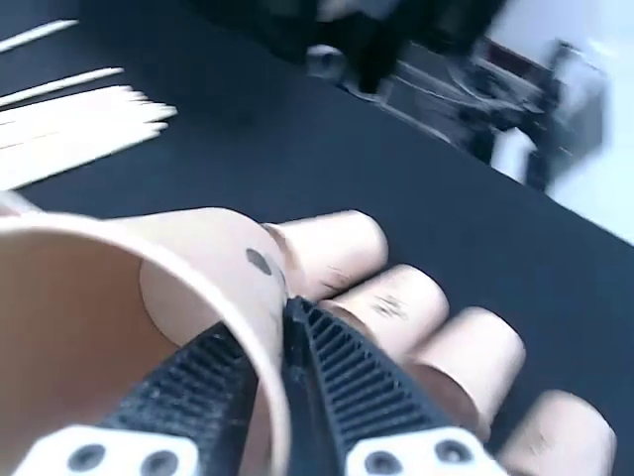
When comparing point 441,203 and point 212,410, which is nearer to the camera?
point 212,410

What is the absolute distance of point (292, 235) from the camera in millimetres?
349

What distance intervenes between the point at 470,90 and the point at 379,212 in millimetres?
1382

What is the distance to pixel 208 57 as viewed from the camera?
513 millimetres

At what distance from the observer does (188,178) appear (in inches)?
17.17

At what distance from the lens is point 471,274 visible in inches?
17.80

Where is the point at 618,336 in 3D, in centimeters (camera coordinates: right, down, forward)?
(29.9, 10.1, 45.9)

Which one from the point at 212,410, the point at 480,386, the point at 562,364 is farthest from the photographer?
the point at 562,364

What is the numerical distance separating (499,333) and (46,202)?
0.408 meters

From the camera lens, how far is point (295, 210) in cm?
44.5

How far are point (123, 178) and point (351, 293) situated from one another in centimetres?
23.9

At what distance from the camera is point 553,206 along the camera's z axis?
1.695 feet

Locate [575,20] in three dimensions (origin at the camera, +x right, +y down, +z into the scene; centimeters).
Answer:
(72.3, -63.4, 130.0)

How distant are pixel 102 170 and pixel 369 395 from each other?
0.405 meters

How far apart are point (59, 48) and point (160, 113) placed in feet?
0.436

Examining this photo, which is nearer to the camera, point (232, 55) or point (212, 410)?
point (212, 410)

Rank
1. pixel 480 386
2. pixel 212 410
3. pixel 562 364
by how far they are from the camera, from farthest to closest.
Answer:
pixel 562 364 → pixel 480 386 → pixel 212 410

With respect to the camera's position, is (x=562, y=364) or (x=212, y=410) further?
(x=562, y=364)

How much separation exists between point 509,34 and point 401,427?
5.624 ft

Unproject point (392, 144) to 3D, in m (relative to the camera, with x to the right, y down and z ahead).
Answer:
(0.076, -0.109, 0.516)

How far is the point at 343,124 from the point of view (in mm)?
513

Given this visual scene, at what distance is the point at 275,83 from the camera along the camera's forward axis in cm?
51.8

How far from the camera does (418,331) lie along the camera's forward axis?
362 mm
